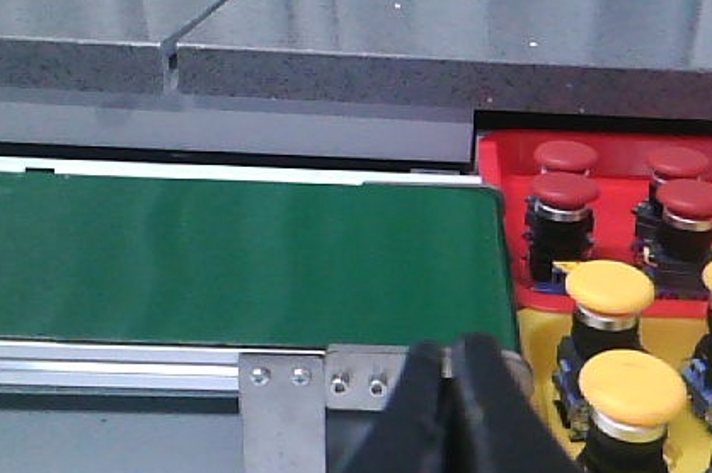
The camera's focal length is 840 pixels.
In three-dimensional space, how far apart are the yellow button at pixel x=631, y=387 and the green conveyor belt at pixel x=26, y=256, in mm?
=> ~269 mm
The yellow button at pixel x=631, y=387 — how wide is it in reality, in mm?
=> ~36 mm
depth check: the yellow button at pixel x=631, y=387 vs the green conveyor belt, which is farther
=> the green conveyor belt
